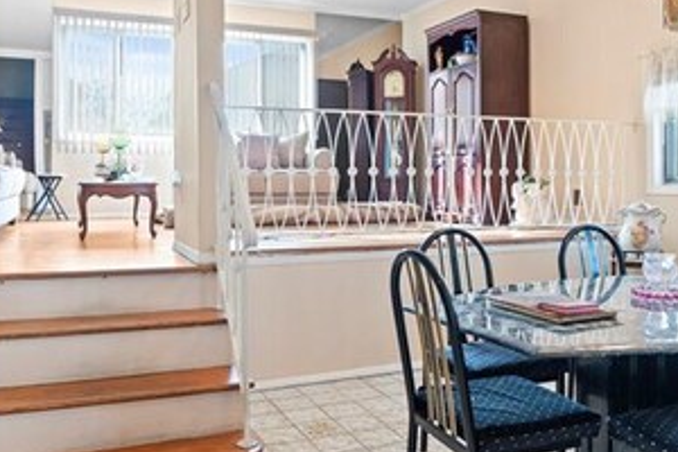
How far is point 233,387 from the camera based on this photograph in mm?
2714

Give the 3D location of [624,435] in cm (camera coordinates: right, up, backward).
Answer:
(83, -60, -203)

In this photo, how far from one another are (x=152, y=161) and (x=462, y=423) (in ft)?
19.7

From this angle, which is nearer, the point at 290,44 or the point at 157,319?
the point at 157,319

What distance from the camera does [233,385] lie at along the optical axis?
272 centimetres

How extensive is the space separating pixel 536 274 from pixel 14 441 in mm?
3303

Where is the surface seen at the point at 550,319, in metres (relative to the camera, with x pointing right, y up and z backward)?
(0.65, -0.28, -2.12)

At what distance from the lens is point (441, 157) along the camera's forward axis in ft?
21.8

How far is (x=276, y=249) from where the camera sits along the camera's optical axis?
3.85 meters

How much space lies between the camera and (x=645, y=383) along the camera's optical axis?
7.40 ft

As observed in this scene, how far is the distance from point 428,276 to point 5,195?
3.65 meters

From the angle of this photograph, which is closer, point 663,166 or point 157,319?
point 157,319

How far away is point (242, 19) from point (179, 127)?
170 inches

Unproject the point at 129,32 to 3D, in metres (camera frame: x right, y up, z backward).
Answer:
(-2.31, 2.14, -7.37)

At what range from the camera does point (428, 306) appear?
2.11 meters

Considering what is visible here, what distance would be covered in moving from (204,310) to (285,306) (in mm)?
880

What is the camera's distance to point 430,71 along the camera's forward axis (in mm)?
7080

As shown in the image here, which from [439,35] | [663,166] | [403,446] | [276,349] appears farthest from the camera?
[439,35]

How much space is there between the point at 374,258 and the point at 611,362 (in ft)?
6.61

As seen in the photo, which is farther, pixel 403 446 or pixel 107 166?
pixel 107 166

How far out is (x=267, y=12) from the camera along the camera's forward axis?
7858mm

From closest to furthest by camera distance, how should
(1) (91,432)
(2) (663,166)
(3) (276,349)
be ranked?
(1) (91,432) < (3) (276,349) < (2) (663,166)

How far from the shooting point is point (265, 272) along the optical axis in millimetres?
3815
